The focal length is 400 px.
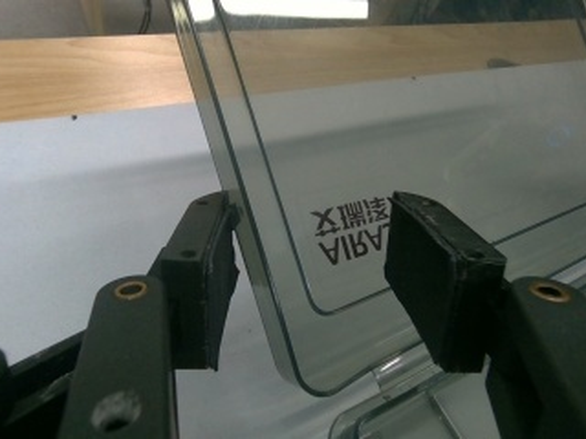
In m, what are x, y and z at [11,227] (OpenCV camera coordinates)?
(-0.096, 0.003, 0.129)

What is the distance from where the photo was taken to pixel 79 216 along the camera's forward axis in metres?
0.138

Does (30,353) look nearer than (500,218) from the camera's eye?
Yes

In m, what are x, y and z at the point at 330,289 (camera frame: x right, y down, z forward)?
(0.011, 0.022, 0.124)

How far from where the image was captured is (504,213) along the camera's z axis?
18.2 cm

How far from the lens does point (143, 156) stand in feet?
0.534

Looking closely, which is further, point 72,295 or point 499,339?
point 72,295

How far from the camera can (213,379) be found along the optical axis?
0.378ft

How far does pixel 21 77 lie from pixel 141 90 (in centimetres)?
6.2

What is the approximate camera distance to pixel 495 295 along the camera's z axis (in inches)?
2.98

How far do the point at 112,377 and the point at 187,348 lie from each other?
0.077 feet

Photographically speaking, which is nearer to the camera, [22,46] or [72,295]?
[72,295]

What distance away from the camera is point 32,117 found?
187 millimetres

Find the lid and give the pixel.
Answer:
[433, 117]

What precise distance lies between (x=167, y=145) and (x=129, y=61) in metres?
0.100

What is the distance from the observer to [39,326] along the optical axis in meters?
0.112

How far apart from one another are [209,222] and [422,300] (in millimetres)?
49

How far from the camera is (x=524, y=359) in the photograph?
0.208 feet
